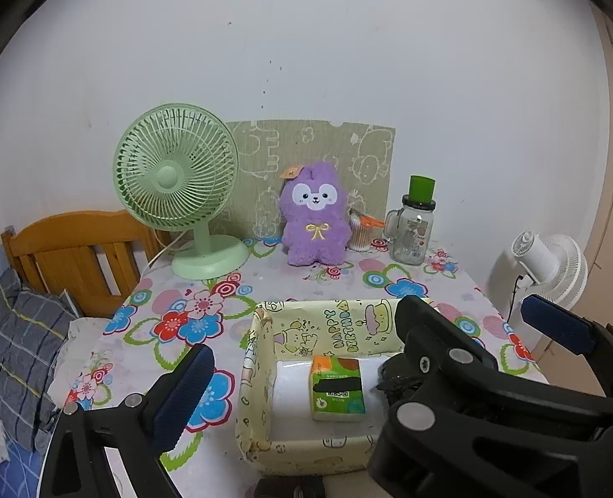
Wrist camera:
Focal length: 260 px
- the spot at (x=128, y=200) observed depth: 36 cm
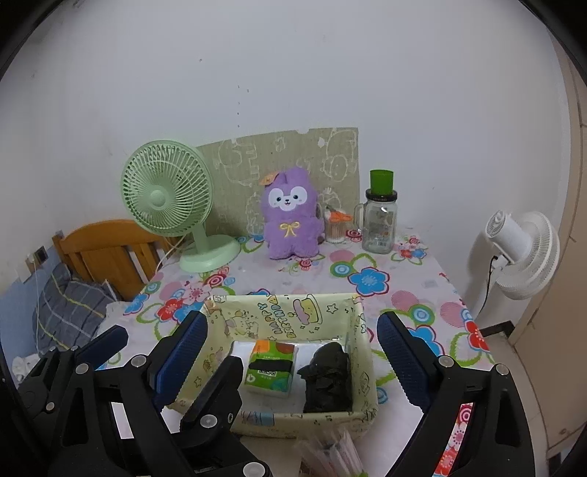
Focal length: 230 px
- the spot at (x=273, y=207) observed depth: 52 cm
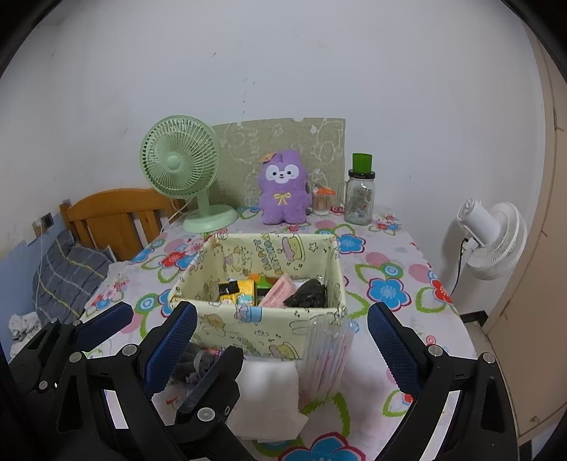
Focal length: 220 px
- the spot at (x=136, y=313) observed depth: 32 cm
